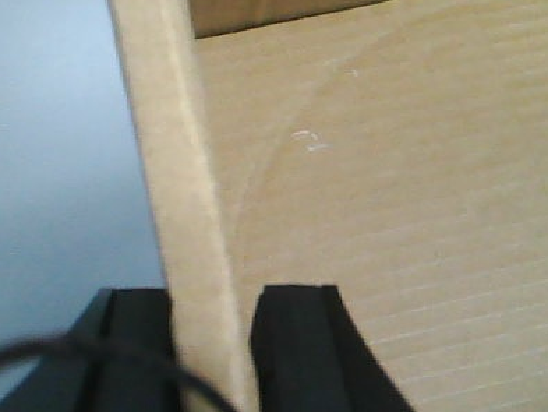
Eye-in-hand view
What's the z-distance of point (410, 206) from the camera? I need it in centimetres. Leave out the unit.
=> 30.7
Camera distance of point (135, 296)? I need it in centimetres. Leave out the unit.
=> 10.9
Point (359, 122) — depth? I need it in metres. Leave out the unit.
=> 0.316
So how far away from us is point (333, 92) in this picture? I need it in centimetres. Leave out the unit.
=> 31.9
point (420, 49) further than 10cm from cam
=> Yep
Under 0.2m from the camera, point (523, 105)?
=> Nope
